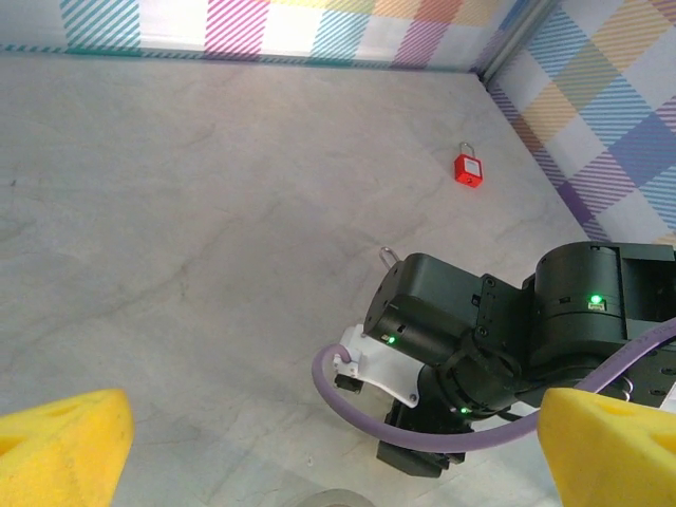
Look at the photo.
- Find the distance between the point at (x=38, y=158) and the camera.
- 17.3 inches
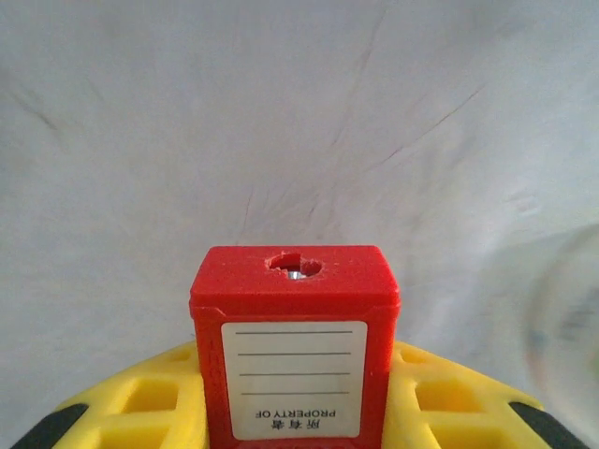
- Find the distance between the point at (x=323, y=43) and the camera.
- 5.9 inches
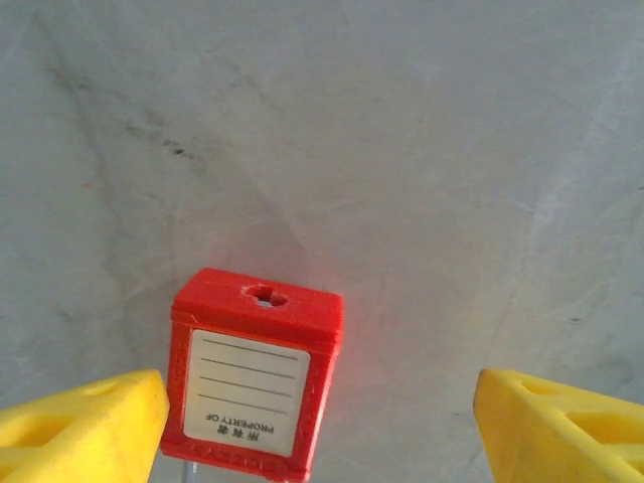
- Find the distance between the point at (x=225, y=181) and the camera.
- 3.9 inches
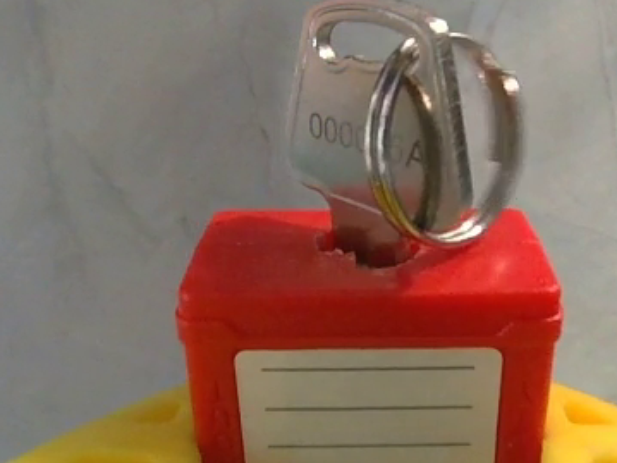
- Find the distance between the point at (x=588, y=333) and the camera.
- 8.9 inches
